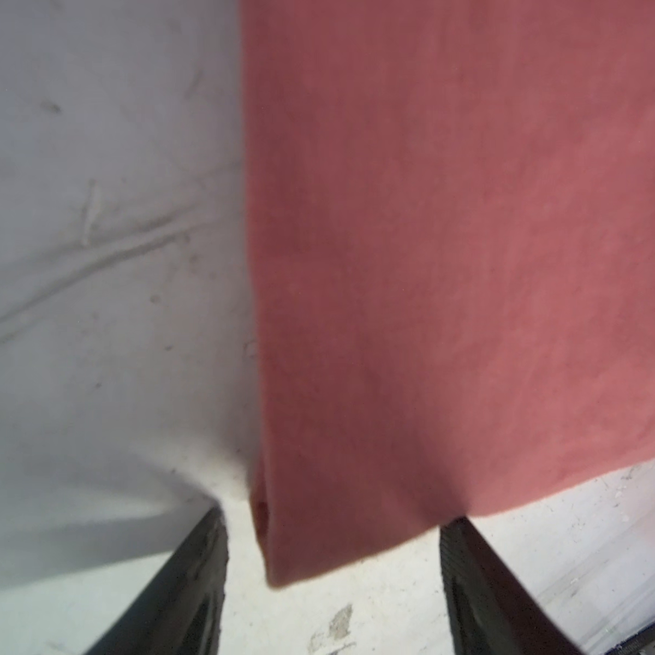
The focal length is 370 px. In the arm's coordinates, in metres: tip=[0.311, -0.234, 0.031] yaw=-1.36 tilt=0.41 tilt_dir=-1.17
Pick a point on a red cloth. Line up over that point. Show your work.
Red cloth: at (555, 194)
Where the gripper would land: (324, 494)
Gap right in the image ≈ 0.037 m
Gap up in the image ≈ 0.078 m
Image right, in the arm's axes = (cos(yaw), sin(yaw)) = (cos(-1.36), sin(-1.36)) = (0.209, -0.978)
Image up, in the arm's axes = (-sin(yaw), cos(yaw)) = (0.978, 0.209)
Move = gap right × image right + gap up × image up = 0.037 × (0.209, -0.978) + 0.078 × (0.978, 0.209) = (0.084, -0.020) m
Goal = tip + move = (0.311, -0.234) + (0.084, -0.020) = (0.395, -0.254) m
Length of the move = √(0.084² + (-0.020)²) = 0.086 m
Lined up before moving (within 0.02 m)? 0.086 ≥ 0.02, so no
